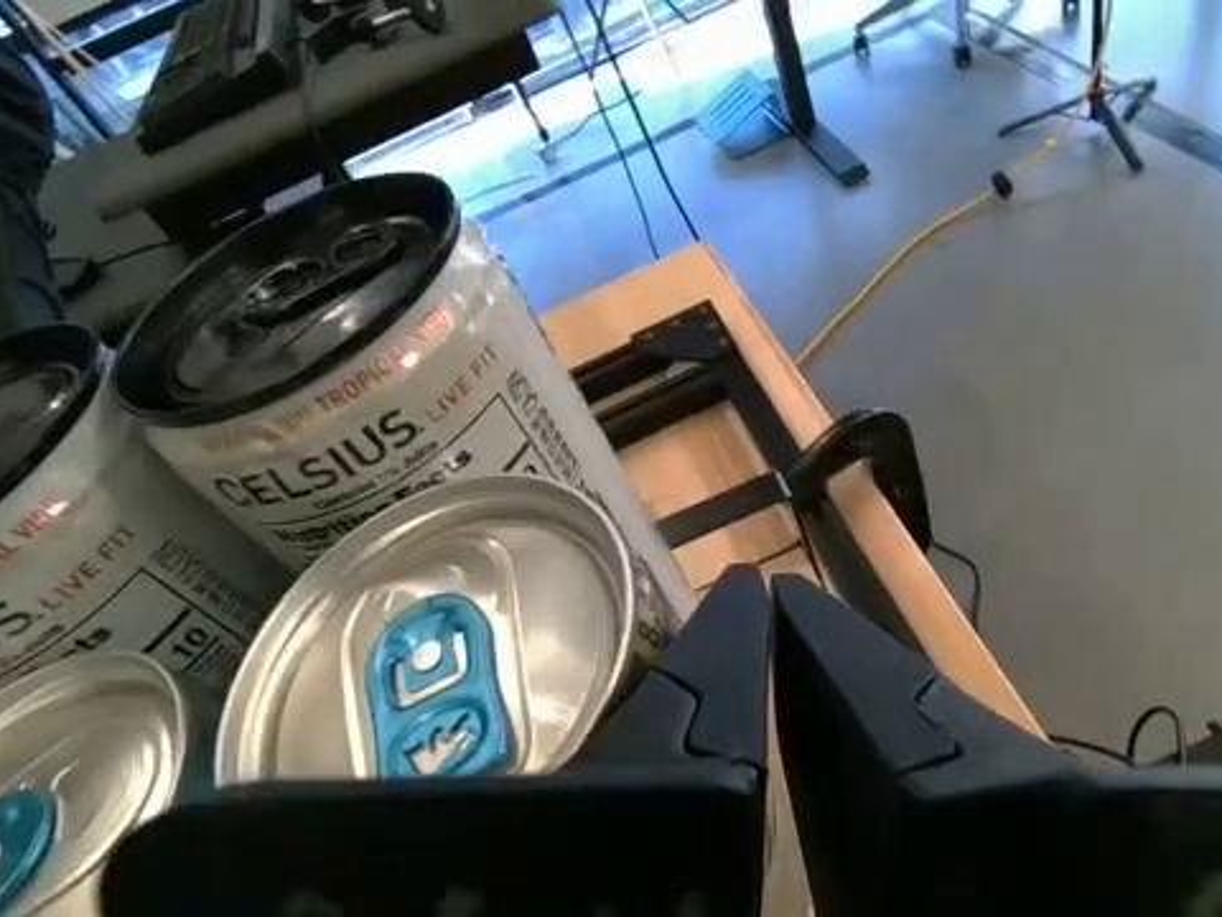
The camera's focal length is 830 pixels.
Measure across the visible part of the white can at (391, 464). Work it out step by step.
True size ≈ 4.9 cm
Endpoints: (260, 541), (561, 365)
Size in pixels = √((561 − 260)² + (541 − 365)²) = 349 px
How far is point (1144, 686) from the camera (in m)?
1.14
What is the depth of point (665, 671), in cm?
7.4
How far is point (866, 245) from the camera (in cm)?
199.2
